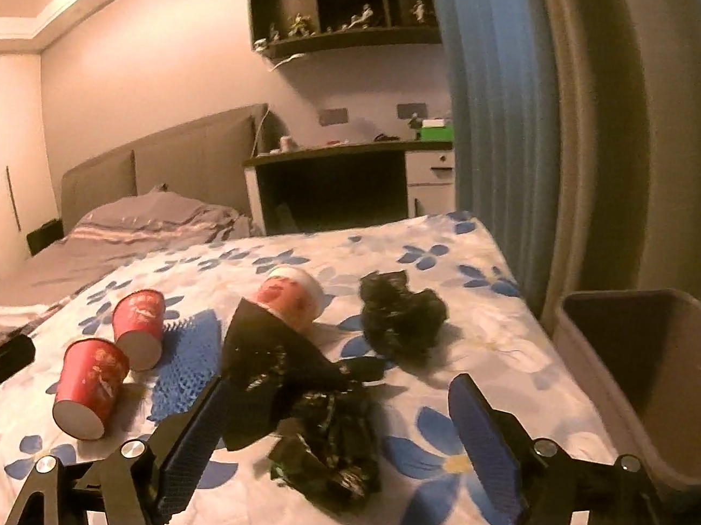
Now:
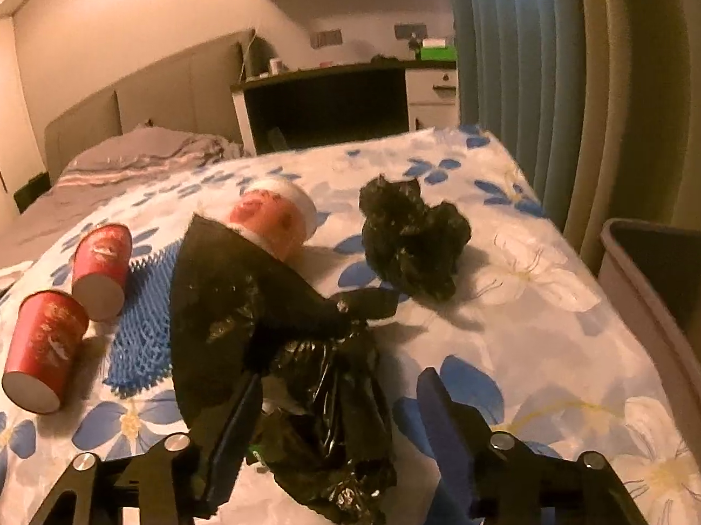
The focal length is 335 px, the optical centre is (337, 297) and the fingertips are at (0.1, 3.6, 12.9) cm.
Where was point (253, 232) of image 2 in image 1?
[276, 310]
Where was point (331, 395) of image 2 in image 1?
[336, 428]
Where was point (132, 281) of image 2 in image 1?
[166, 340]
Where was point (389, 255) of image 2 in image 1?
[380, 333]
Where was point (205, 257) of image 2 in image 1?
[248, 330]
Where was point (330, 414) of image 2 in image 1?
[335, 440]
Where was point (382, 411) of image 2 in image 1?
[372, 441]
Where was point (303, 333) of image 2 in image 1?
[316, 386]
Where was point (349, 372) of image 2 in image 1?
[349, 414]
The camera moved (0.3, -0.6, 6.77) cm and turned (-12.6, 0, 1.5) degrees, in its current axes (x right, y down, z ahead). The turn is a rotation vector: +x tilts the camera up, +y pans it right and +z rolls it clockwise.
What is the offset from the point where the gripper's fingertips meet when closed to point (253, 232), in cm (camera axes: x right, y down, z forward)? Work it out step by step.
Same point in image 1: (276, 310)
Lens distortion: too large to triangulate
Depth ≈ 22.5 cm
Right of the camera ≈ -5.9 cm
Down from the camera ≈ -4.5 cm
Offset = (right, down, depth) - fingertips = (-5.9, -4.5, 22.5) - (0.1, 3.6, 12.9) = (-6.0, -8.1, 9.6) cm
Between the fingers? no
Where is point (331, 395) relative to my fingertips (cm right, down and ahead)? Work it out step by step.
Same point in image 1: (336, 428)
Lens distortion: too large to triangulate
Depth ≈ 13.6 cm
Right of the camera = (x - centre x) × depth / focal length = (331 - 337) × 13.6 / 335 = -0.2 cm
Down from the camera = (y - centre y) × depth / focal length = (395 - 297) × 13.6 / 335 = 4.0 cm
Offset = (right, down, depth) - fingertips = (-0.2, 4.0, 13.6) - (0.1, 3.6, 12.9) = (-0.3, 0.4, 0.7) cm
Between the fingers? maybe
